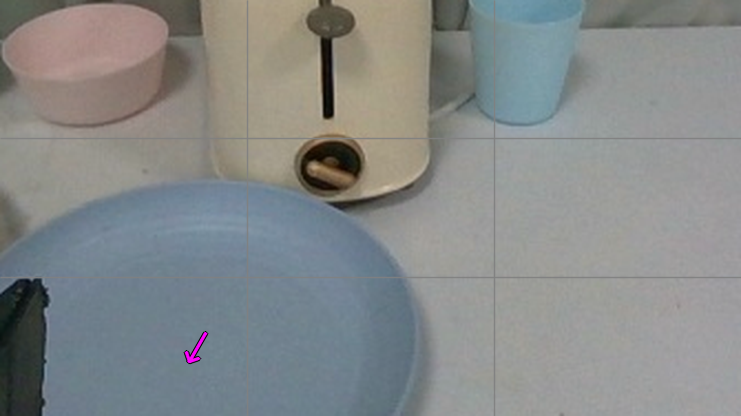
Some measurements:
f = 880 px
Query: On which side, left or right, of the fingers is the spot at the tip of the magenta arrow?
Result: Left
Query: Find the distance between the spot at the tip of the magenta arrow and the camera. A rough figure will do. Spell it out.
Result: Forty-two centimetres
